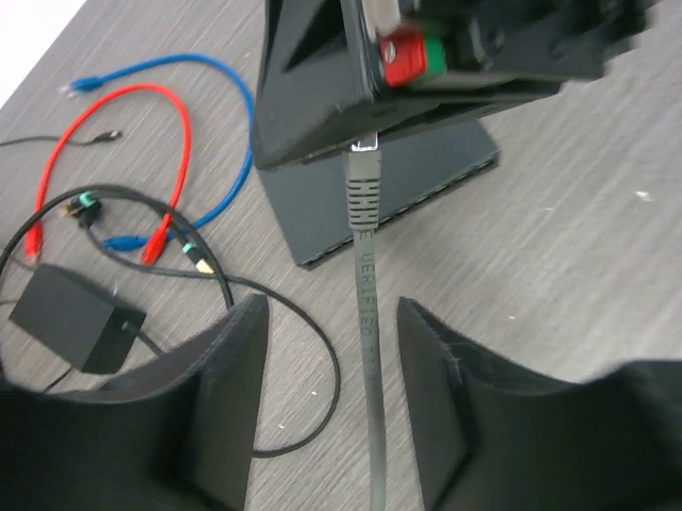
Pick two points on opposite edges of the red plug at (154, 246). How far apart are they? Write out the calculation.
True size ≈ 3.6 cm
Edge pixels: (144, 264), (164, 229)
Size in the image = √((164 - 144)² + (264 - 229)²) = 40 px
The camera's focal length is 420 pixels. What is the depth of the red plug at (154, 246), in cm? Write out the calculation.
Distance from the camera = focal length · true size / size in the image = 420 · 3.6 / 40 = 37.8 cm
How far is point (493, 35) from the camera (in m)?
0.062
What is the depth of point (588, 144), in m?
0.274
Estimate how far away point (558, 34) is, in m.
0.071
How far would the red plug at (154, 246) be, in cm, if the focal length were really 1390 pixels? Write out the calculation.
Distance from the camera = focal length · true size / size in the image = 1390 · 3.6 / 40 = 125.1 cm
